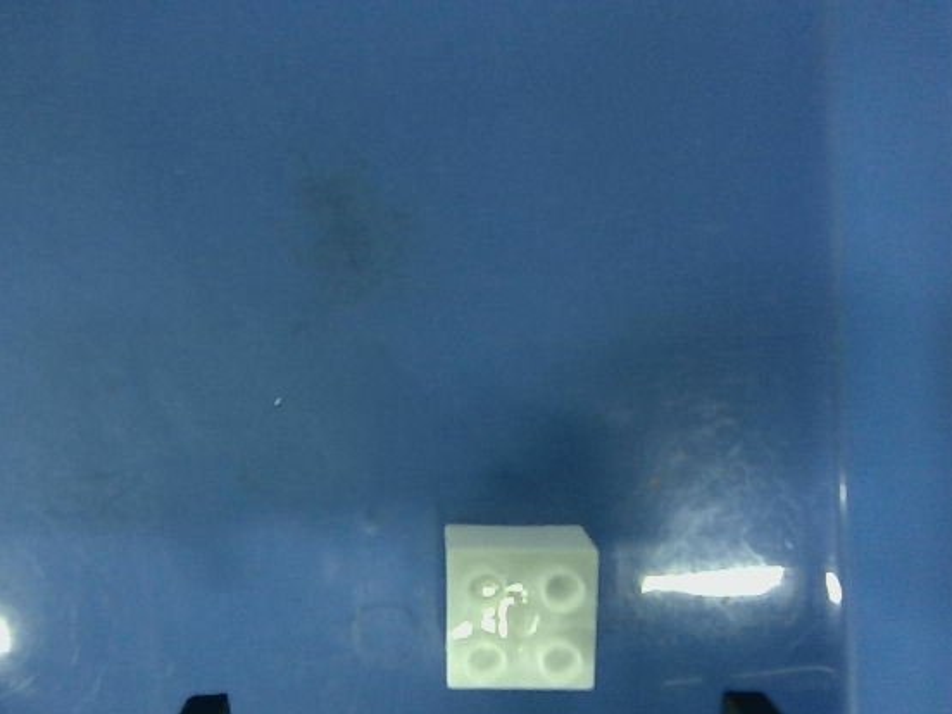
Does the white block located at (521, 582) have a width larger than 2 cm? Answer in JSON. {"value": true}
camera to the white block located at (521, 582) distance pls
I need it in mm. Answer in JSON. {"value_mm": 169}
